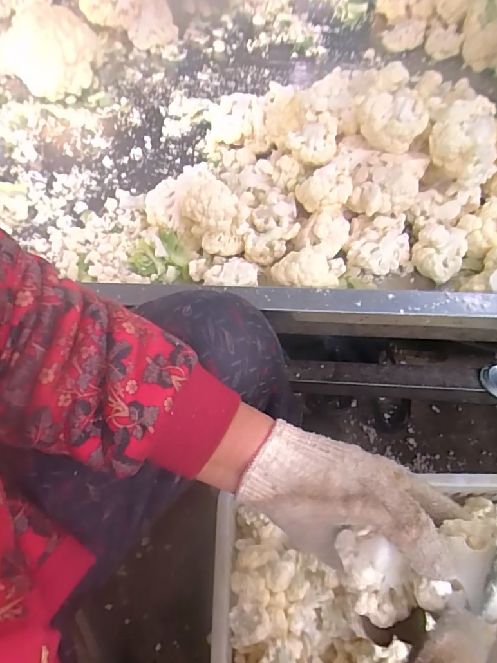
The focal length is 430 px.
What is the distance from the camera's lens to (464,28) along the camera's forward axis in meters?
0.89

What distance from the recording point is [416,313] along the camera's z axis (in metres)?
0.44

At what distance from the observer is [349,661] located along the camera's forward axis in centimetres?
45.8

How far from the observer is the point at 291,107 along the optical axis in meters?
0.62

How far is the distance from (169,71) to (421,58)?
564 millimetres

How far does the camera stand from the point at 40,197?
0.67 metres

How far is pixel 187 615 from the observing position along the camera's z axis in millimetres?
687

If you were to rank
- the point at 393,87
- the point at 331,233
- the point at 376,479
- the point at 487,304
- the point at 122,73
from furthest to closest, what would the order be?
1. the point at 122,73
2. the point at 393,87
3. the point at 331,233
4. the point at 487,304
5. the point at 376,479

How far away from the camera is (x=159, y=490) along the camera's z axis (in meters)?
0.38

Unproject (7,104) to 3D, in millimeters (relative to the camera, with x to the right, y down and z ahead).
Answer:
(-455, -428, 805)

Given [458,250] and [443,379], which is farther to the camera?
[443,379]

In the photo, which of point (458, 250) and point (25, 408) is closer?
point (25, 408)

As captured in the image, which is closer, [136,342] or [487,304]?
[136,342]

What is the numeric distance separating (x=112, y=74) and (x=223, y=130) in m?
0.36

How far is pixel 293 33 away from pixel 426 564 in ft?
3.73

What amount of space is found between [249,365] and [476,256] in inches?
14.38

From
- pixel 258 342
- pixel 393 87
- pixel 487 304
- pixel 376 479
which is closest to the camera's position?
pixel 376 479

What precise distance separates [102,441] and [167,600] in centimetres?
54.3

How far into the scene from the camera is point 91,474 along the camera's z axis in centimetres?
34.9

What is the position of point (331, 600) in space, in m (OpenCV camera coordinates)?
(0.095, 0.306, 0.485)

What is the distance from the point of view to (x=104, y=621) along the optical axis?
66.9cm

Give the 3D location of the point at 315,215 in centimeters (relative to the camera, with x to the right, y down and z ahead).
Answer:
(8.5, -14.7, 54.0)

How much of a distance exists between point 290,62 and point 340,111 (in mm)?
478
